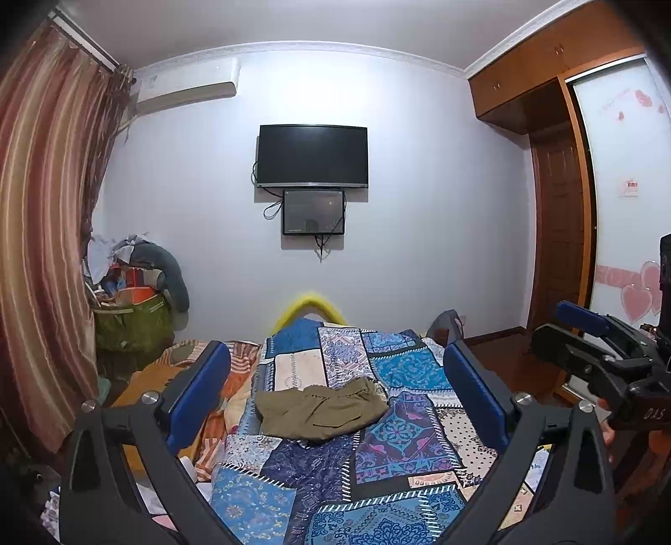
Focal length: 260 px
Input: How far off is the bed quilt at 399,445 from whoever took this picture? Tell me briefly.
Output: Roughly 1.4 feet.
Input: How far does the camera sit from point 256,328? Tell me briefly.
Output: 5.6 feet from the camera.
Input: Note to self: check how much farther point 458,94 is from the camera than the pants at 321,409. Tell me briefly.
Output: By about 3.7 feet.
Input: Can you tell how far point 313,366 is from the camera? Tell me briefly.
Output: About 2.7 feet.
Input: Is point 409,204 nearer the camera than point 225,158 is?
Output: No
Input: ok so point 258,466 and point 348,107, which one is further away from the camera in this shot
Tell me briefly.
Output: That's point 348,107.
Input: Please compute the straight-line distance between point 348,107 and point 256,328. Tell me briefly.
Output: Straight line: 5.6 feet.
